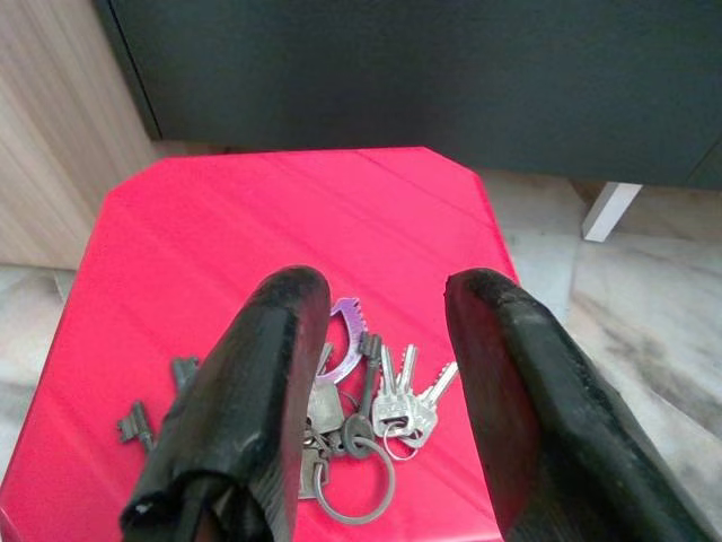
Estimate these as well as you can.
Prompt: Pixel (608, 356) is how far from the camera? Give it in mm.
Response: 736

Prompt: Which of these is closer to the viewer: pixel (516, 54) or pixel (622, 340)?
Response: pixel (516, 54)

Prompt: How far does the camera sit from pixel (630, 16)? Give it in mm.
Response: 472

